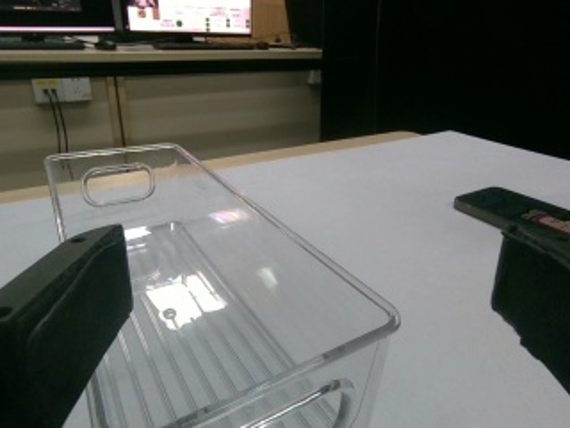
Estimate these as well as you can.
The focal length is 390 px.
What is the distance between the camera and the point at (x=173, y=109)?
1.616 m
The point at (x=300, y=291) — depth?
0.189 m
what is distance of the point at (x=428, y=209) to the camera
0.405 m
